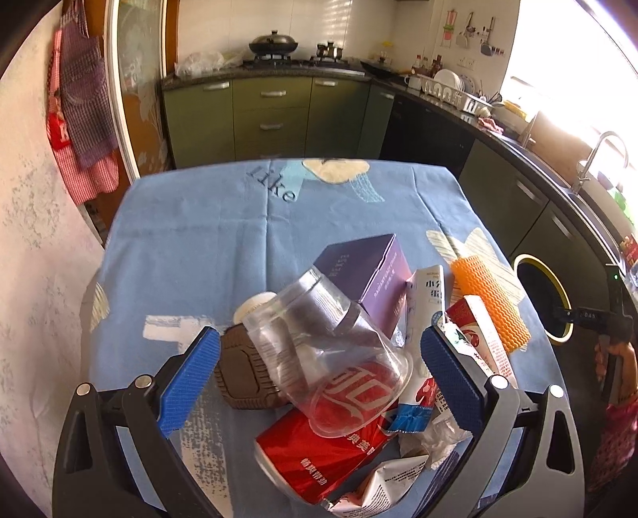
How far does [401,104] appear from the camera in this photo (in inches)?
42.70

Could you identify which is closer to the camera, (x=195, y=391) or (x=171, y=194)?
(x=195, y=391)

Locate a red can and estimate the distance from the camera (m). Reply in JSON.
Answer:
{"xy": [314, 455], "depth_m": 0.111}

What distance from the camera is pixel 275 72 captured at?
3.479 ft

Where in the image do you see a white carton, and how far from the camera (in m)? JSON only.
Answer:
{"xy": [428, 295], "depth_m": 0.164}

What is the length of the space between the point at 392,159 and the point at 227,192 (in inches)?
49.38

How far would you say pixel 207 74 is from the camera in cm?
100.4

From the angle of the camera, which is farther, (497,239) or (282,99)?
(282,99)

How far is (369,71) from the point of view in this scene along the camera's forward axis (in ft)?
4.310

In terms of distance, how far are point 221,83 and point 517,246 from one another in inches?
63.13

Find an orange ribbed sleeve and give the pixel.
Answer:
(488, 303)

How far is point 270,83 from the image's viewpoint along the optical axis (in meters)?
1.109

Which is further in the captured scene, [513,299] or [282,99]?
[282,99]

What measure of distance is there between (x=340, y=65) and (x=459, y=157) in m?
1.077

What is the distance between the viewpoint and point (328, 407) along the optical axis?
120mm

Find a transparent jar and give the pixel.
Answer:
(319, 350)

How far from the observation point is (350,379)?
12.0 cm

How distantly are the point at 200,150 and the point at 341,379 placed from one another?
1.548 m

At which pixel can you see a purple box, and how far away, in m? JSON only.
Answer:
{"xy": [366, 271], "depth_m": 0.173}

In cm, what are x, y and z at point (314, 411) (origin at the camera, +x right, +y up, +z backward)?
(-0.1, -8.5, -12.2)

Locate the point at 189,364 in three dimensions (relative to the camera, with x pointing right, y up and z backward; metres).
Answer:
(-0.048, -0.039, -0.078)

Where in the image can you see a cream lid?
(256, 305)

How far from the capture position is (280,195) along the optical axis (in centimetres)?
35.0
